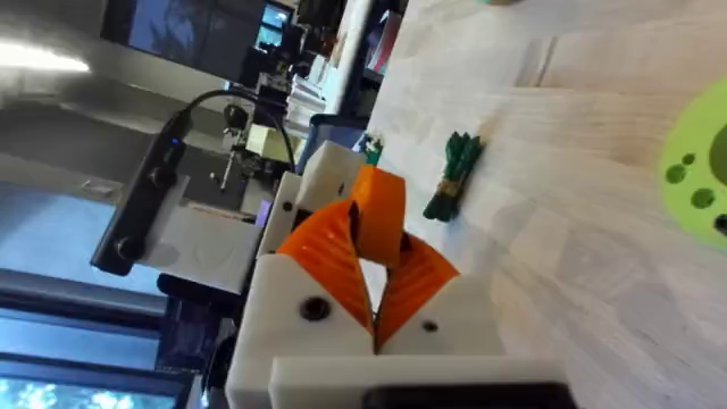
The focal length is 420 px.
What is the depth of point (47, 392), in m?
3.000
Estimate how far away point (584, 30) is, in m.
0.326
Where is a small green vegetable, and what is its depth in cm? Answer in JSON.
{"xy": [451, 176], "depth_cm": 43.9}
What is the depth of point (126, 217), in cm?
33.7
